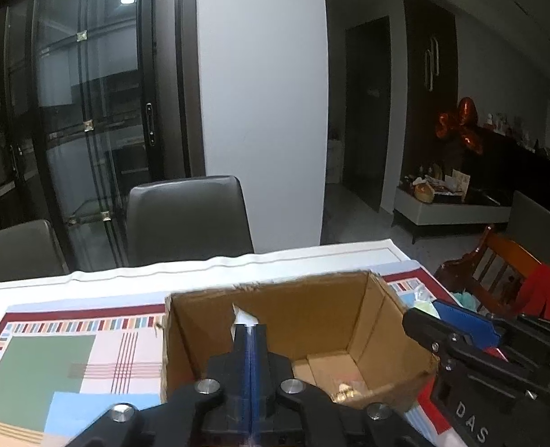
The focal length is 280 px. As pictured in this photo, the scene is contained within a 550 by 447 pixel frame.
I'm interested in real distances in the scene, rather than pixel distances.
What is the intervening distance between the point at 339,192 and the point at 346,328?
312.4 cm

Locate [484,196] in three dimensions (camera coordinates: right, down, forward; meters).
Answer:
(2.214, -0.369, 2.318)

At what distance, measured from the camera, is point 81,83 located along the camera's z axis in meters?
1.00

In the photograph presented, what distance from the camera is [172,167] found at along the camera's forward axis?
1302mm

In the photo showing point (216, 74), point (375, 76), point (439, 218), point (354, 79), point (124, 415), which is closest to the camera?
point (124, 415)

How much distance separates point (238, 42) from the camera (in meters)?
1.03

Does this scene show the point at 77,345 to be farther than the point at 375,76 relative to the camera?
No

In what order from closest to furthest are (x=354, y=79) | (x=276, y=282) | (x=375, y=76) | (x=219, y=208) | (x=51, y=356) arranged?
(x=276, y=282)
(x=51, y=356)
(x=219, y=208)
(x=375, y=76)
(x=354, y=79)

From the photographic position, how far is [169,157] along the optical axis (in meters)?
1.28

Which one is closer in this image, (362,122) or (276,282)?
(276,282)

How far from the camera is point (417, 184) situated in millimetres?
2101

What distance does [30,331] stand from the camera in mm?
351

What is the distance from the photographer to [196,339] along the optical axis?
289 mm

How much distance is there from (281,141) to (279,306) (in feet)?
3.57

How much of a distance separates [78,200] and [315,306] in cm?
148.7

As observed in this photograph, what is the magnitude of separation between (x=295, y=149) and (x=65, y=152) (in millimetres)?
1189

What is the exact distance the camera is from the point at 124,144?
1205 millimetres

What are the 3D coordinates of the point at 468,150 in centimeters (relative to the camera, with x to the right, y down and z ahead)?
(187.1, -76.9, 213.9)

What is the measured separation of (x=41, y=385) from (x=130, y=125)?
122.6 cm

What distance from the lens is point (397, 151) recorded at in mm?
2384

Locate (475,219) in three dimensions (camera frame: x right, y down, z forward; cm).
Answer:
(200.2, -12.0, 224.1)

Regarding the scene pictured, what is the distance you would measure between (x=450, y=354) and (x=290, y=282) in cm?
19.7

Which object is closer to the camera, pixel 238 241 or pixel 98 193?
pixel 238 241
